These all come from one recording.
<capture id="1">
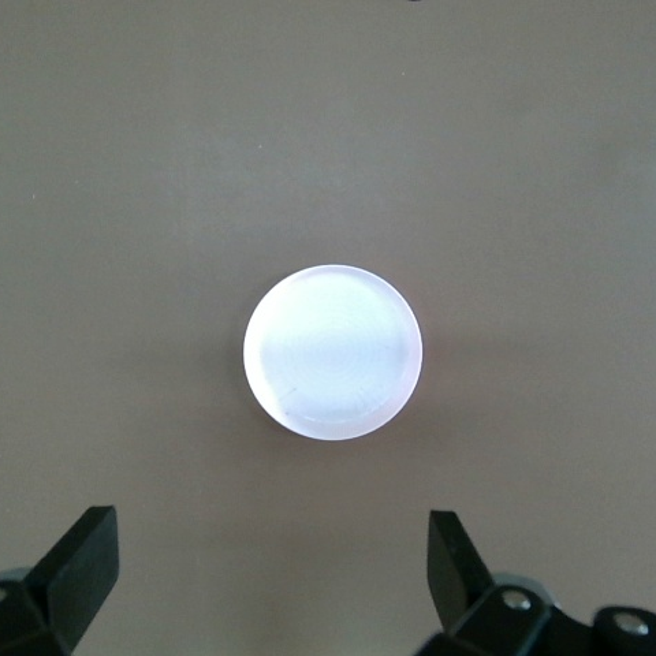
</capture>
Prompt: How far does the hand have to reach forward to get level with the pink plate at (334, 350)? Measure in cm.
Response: 39.6 cm.

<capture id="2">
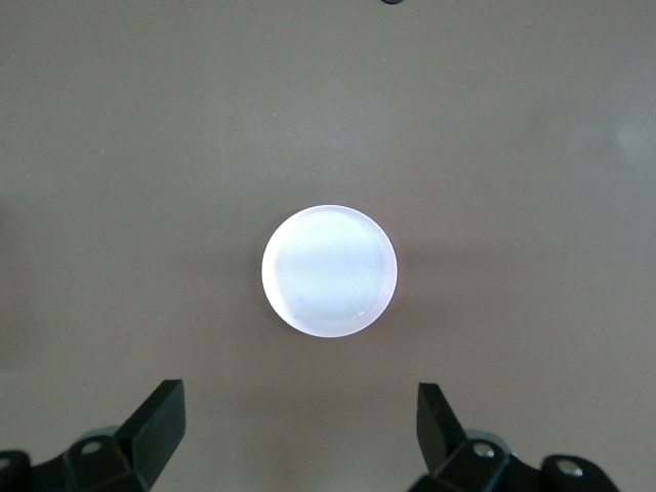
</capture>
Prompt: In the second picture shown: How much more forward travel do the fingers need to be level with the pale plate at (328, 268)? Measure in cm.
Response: 39.0 cm.

